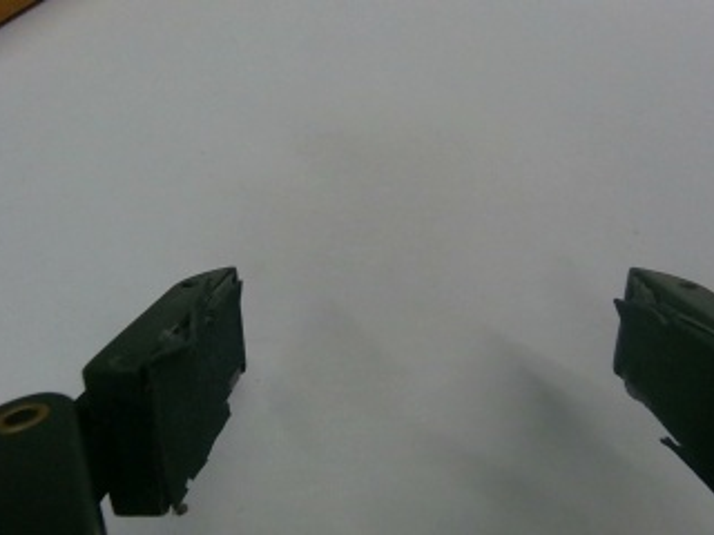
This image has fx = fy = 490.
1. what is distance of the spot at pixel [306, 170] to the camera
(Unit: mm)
149 millimetres
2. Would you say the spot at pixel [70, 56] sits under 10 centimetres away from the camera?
no
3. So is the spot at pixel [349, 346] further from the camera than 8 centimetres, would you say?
yes
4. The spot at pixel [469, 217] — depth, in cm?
14.3 centimetres
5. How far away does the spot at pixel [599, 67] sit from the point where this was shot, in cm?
17.6 centimetres
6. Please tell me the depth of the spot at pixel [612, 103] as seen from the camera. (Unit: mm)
167 millimetres
